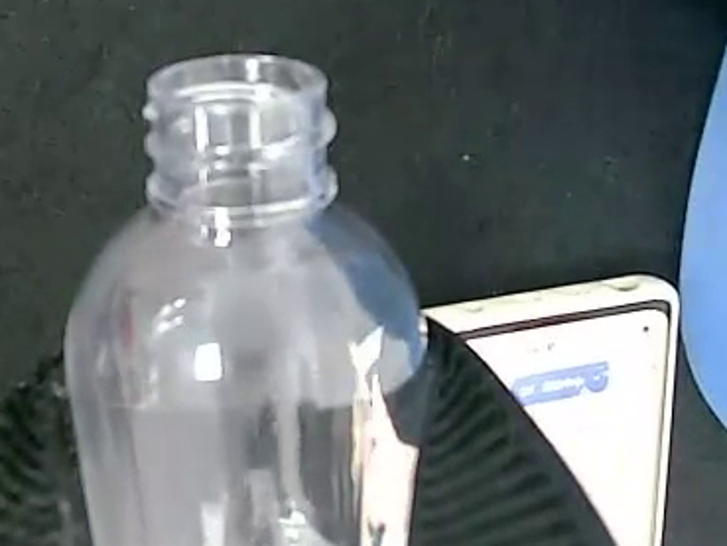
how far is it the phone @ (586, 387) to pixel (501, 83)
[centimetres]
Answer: They're about 6.9 centimetres apart.
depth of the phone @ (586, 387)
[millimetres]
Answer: 199 millimetres, roughly.
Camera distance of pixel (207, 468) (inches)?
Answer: Estimated at 4.3 inches.
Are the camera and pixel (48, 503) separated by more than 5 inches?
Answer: No.
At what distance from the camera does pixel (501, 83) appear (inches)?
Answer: Approximately 7.0 inches.
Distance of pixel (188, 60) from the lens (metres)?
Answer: I'd estimate 0.157 metres.
